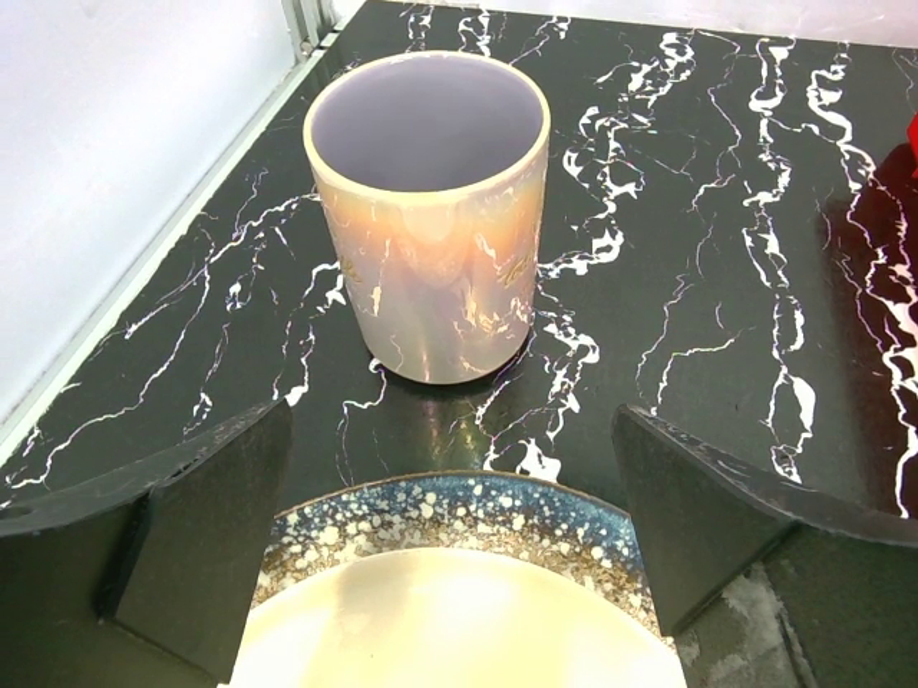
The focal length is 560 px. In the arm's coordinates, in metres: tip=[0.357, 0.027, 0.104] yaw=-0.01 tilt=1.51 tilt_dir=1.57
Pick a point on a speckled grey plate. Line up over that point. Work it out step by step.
Speckled grey plate: pixel (527, 519)
Spot straight below the gripper: (464, 524)
Offset right in the picture ≈ 0.024 m
Offset up in the picture ≈ 0.001 m
Picture right, in the arm's axes = (cos(yaw), sin(yaw)) = (cos(-0.01), sin(-0.01)) = (1.000, -0.010)
Picture up, in the arm's axes = (-sin(yaw), cos(yaw)) = (0.010, 1.000)
Move = offset right × picture right + offset up × picture up = 0.024 × (1.000, -0.010) + 0.001 × (0.010, 1.000) = (0.024, 0.001) m
New position = tip + move = (0.357, 0.027) + (0.024, 0.001) = (0.381, 0.028) m
Length of the move = √(0.024² + 0.001²) = 0.024 m
Lined up before the move (within 0.02 m)? 0.024 ≥ 0.02, so no
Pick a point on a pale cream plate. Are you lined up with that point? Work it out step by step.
Pale cream plate: pixel (438, 617)
Spot straight below the gripper: (464, 524)
Offset right in the picture ≈ -0.010 m
Offset up in the picture ≈ -0.031 m
Picture right, in the arm's axes = (cos(yaw), sin(yaw)) = (cos(-0.01), sin(-0.01)) = (1.000, -0.010)
Picture up, in the arm's axes = (-sin(yaw), cos(yaw)) = (0.010, 1.000)
Move = offset right × picture right + offset up × picture up = -0.010 × (1.000, -0.010) + (-0.031) × (0.010, 1.000) = (-0.010, -0.031) m
New position = tip + move = (0.357, 0.027) + (-0.010, -0.031) = (0.347, -0.004) m
Length of the move = √((-0.010)² + (-0.031)²) = 0.033 m
Lined up (within 0.02 m)? 0.033 ≥ 0.02, so no
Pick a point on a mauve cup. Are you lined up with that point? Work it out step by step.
Mauve cup: pixel (428, 142)
Spot straight below the gripper: (464, 524)
Offset right in the picture ≈ -0.013 m
Offset up in the picture ≈ 0.139 m
Picture right, in the arm's axes = (cos(yaw), sin(yaw)) = (cos(-0.01), sin(-0.01)) = (1.000, -0.010)
Picture up, in the arm's axes = (-sin(yaw), cos(yaw)) = (0.010, 1.000)
Move = offset right × picture right + offset up × picture up = -0.013 × (1.000, -0.010) + 0.139 × (0.010, 1.000) = (-0.012, 0.139) m
New position = tip + move = (0.357, 0.027) + (-0.012, 0.139) = (0.345, 0.166) m
Length of the move = √((-0.012)² + 0.139²) = 0.140 m
Lined up (within 0.02 m)? 0.140 ≥ 0.02, so no
